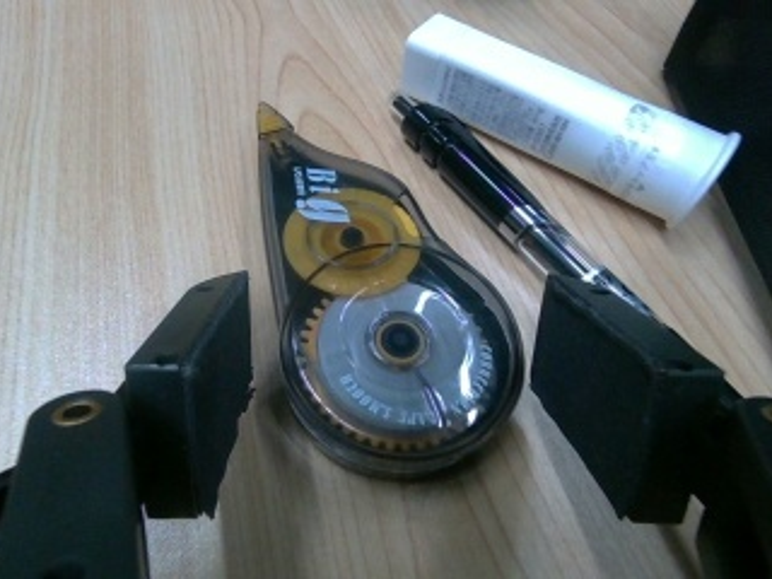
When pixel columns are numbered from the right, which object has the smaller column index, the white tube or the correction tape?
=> The white tube.
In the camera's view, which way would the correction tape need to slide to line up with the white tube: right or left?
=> Right.
